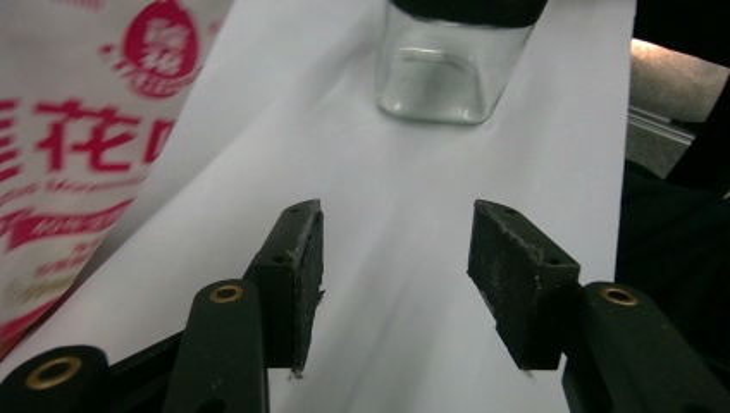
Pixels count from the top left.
Q1. Out of the spot at (x=643, y=105) and the spot at (x=593, y=238), which one is the farther away? Reply in plain English.
A1. The spot at (x=643, y=105) is deeper.

Q2. What's the depth of the spot at (x=271, y=314) in this frame? Reply in plain English.
A2. Estimated at 3.0 in.

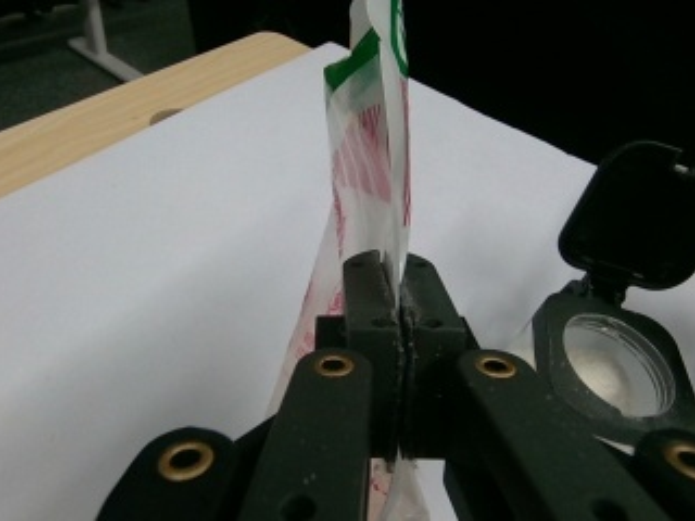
Q3. Out of the spot at (x=318, y=74) and the spot at (x=114, y=302), which one is the farther away? Reply in plain English.
A3. The spot at (x=318, y=74) is deeper.

Q4. What's the depth of the spot at (x=489, y=326) in this frame? Reply in plain English.
A4. Estimated at 13.3 in.

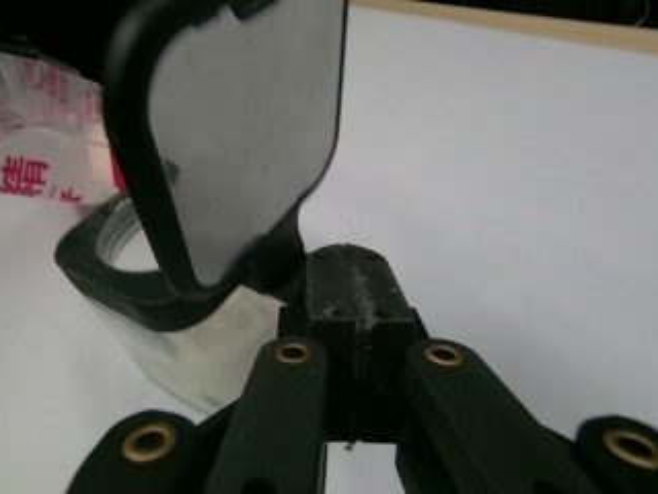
Q5. Out of the spot at (x=81, y=451) and the spot at (x=552, y=188), which one is the farther away? Reply in plain English.
A5. The spot at (x=552, y=188) is deeper.

Q6. What's the depth of the spot at (x=25, y=264) in this frame? Reply in plain English.
A6. Estimated at 11.7 in.

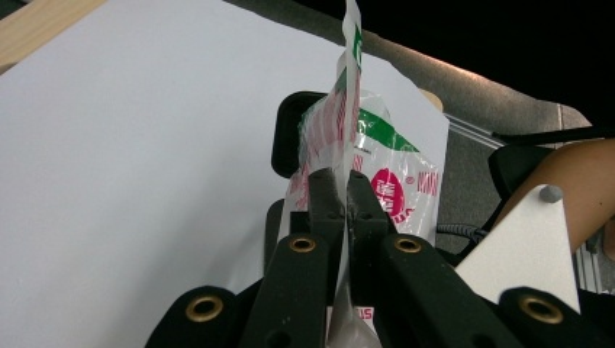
Q7. Out of the spot at (x=222, y=244) and the spot at (x=276, y=23), which one is the farther away? Reply in plain English.
A7. The spot at (x=276, y=23) is deeper.

Q8. What's the depth of the spot at (x=31, y=168) in this frame? Reply in plain English.
A8. Estimated at 11.8 in.

